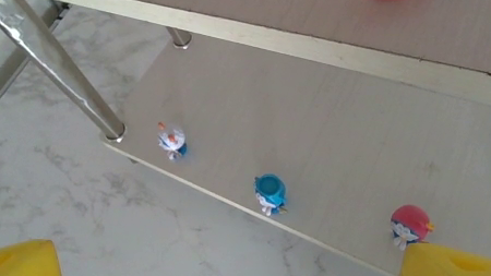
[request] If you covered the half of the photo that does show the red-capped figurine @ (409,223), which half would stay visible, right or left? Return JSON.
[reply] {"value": "left"}
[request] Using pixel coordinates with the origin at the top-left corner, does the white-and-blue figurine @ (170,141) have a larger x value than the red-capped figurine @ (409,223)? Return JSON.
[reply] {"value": "no"}
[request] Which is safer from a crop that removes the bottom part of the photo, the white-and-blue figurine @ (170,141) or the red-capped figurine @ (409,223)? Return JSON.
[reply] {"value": "the white-and-blue figurine"}
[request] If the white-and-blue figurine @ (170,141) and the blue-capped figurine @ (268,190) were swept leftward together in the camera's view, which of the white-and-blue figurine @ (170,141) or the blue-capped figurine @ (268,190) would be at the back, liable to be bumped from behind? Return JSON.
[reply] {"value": "the blue-capped figurine"}
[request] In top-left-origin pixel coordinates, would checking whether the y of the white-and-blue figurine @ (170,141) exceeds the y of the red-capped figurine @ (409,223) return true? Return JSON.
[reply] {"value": "no"}
